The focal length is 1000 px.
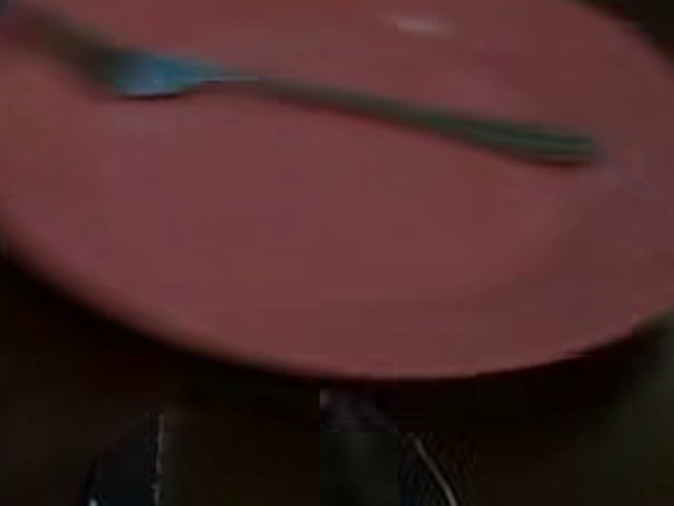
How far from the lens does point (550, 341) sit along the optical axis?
232 mm

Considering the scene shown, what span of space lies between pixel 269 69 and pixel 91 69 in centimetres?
5.7

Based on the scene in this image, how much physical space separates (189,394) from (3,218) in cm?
6.7

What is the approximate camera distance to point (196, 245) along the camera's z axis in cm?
25.0

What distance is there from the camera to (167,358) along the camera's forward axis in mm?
225

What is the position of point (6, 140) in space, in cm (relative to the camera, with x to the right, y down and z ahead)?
(-8.9, -3.1, 26.3)

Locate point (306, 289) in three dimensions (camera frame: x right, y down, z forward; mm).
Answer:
(-8, 9, 245)

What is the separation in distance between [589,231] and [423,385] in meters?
0.08

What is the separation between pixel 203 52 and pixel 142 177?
7.0cm

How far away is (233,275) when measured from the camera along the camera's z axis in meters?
0.24

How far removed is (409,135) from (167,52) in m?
0.08

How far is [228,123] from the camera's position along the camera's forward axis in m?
0.29

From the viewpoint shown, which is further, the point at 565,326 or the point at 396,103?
the point at 396,103

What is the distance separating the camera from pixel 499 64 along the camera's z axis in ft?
1.11

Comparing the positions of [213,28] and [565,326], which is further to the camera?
[213,28]

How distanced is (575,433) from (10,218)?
5.55 inches

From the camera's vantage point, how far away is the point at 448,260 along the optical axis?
0.869 ft

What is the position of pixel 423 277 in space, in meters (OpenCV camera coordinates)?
(0.021, 0.006, 0.258)

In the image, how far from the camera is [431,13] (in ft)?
1.17

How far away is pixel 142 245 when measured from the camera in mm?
245
